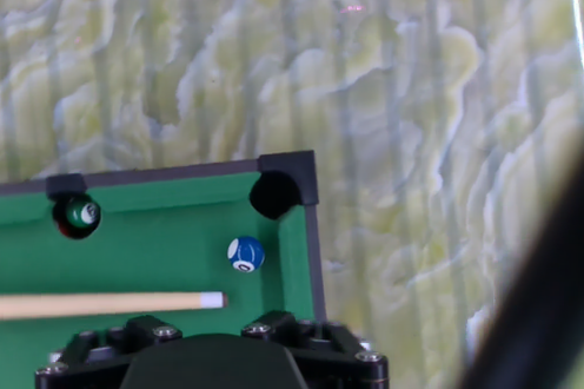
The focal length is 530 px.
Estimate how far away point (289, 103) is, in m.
0.446
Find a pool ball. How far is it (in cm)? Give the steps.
Location: (245, 255)
Edges: (227, 254), (264, 254)
Size in the image = 264 - 227 = 37 px
Actual size ~ 2.6 cm
Depth = focal length * actual size / size in the image = 530 * 2.6 / 37 = 37.2 cm
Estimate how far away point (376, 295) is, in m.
0.447
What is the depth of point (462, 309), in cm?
44.8
